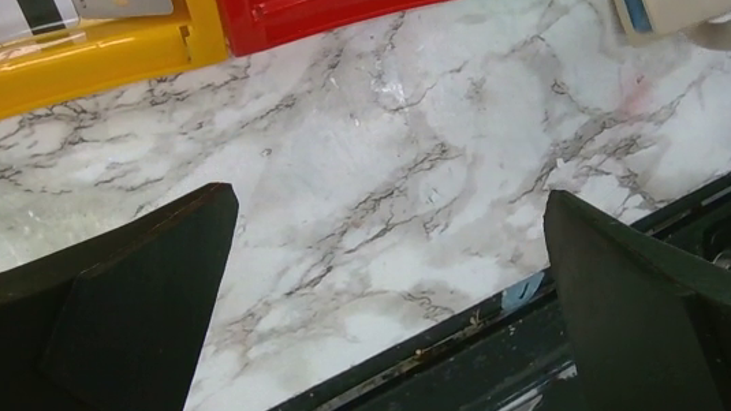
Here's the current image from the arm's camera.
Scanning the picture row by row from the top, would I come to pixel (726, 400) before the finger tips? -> No.
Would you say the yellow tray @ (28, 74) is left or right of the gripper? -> Left.
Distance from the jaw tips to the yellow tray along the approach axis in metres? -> About 0.062 meters.
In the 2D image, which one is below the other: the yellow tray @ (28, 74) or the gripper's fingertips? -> The gripper's fingertips.
